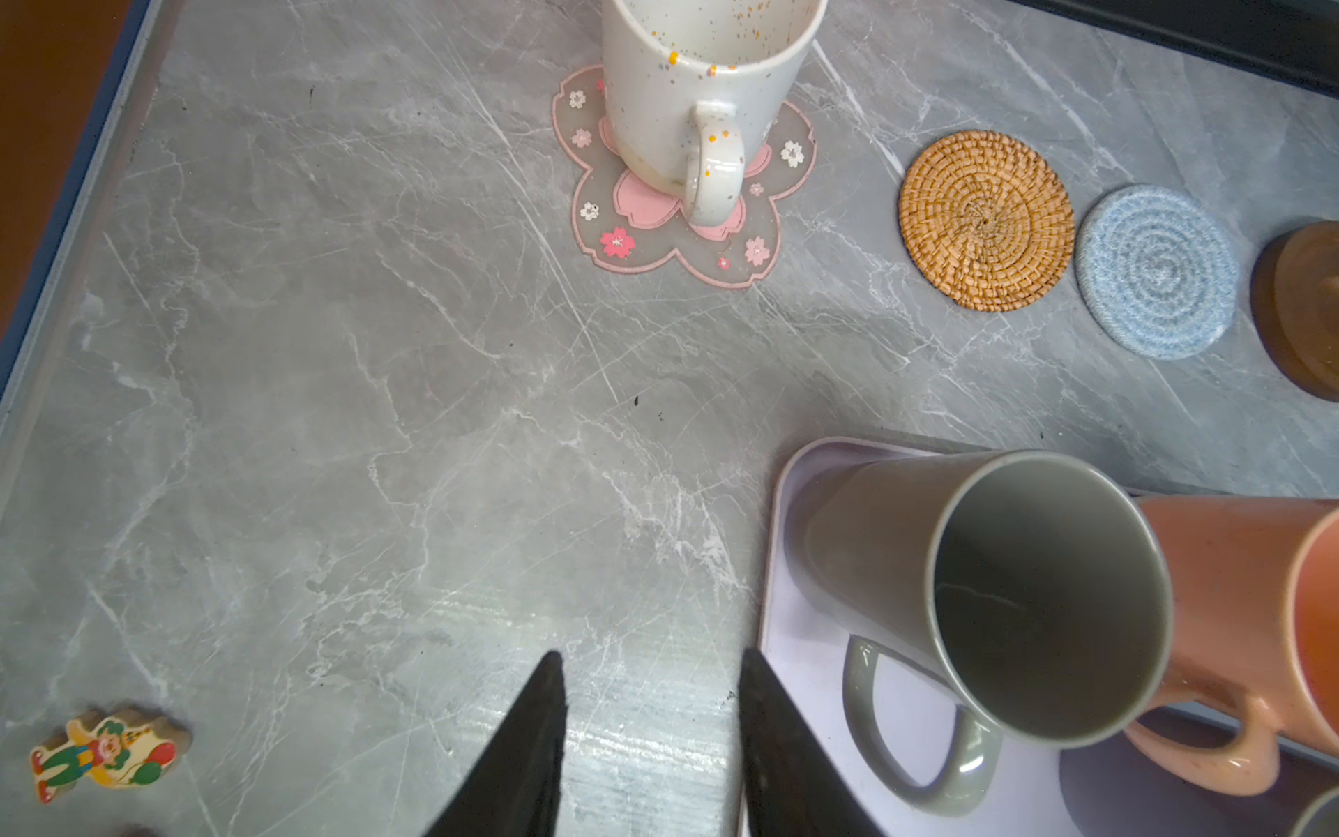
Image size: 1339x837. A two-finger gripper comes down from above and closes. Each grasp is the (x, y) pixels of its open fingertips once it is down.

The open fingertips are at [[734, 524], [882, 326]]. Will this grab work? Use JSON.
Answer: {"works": false, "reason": "misses"}

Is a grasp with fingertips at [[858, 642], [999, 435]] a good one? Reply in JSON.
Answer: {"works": true}

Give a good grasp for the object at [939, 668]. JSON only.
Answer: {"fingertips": [[941, 713], [974, 440]]}

